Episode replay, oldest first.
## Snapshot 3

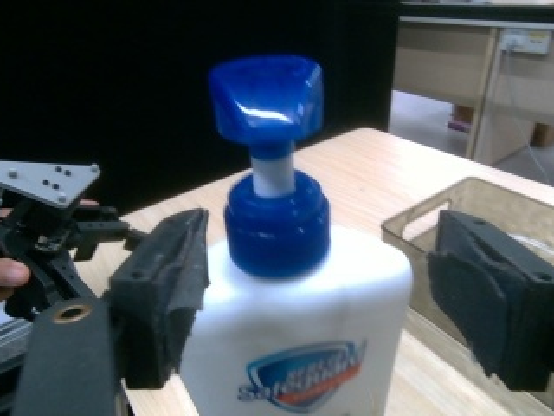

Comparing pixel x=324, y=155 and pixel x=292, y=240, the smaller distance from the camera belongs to pixel x=292, y=240.
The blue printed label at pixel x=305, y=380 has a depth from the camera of 14.0 centimetres.
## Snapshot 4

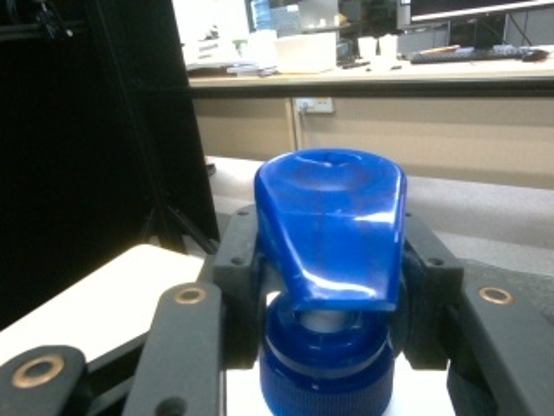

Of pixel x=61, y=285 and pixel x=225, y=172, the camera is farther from pixel x=225, y=172.
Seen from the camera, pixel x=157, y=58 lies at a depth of 132.0 centimetres.
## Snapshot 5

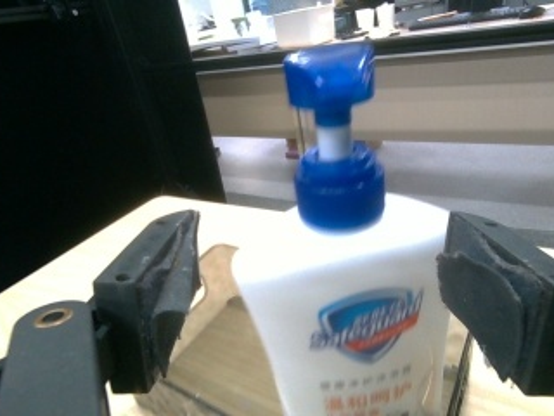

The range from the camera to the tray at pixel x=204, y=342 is 39.0 centimetres.
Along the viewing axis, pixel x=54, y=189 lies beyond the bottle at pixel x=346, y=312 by 118.2 centimetres.
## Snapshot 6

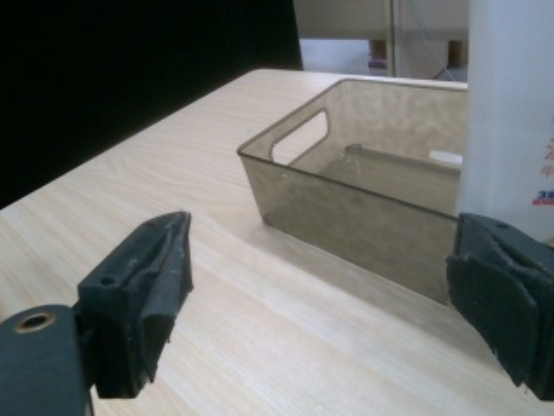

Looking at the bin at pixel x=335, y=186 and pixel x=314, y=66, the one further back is pixel x=314, y=66.
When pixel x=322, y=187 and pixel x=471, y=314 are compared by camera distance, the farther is pixel x=322, y=187.
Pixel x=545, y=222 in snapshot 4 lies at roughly 165.4 centimetres from the camera.
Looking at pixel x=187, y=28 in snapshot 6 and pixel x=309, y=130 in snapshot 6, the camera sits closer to pixel x=309, y=130 in snapshot 6.
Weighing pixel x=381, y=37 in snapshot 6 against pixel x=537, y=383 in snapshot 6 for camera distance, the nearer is pixel x=537, y=383 in snapshot 6.
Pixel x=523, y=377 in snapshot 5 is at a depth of 7.2 centimetres.
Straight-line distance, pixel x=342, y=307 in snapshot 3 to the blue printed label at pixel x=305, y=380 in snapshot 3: 3.5 centimetres.
